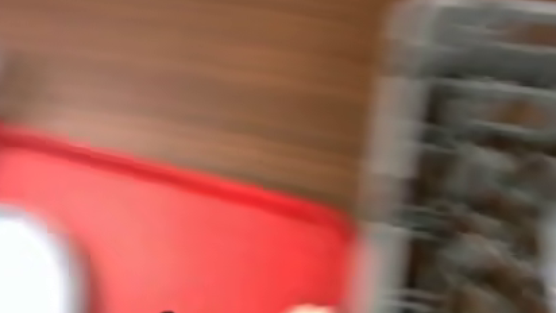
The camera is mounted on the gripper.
- Need depth of the surface at (143, 277) from the camera. Give it in m.
- 0.36 m
- Is the distance from the camera to the surface at (35, 97) smaller than the distance from the camera to the surface at (446, 42)? (yes/no)
- no
- what is distance of the surface at (324, 270) to the camera
Give it in m.
- 0.33 m
- how far the surface at (35, 97) from the surface at (294, 166)
Give it in m.
- 0.27 m
- does the surface at (328, 192) sit further than 0.2 m away from the lens
(yes/no)
- yes
- Is the surface at (339, 308) less than 0.8 m from the camera? (yes/no)
- yes
- I'd like the distance from the camera to the surface at (294, 166). Give it in m.
- 0.37 m
- Please give distance of the surface at (143, 277) from the surface at (328, 192). Give it in m.
- 0.16 m
